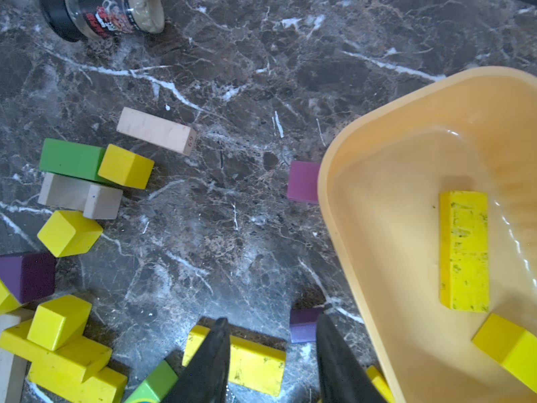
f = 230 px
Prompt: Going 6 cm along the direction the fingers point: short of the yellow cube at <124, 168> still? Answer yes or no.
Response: Yes.

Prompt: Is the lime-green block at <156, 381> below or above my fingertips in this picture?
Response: The lime-green block at <156, 381> appears below the fingertips in the picture.

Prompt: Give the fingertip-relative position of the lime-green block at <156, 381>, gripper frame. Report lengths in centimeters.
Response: About 10.2 cm left, 13.3 cm down and 4.7 cm forward.

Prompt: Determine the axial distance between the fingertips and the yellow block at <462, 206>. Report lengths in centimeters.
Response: 10.3 cm forward.

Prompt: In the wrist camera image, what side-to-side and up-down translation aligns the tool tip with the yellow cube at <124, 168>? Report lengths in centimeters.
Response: Shift 13.6 cm left and 1.9 cm up.

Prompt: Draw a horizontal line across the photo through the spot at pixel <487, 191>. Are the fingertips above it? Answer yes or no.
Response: No.

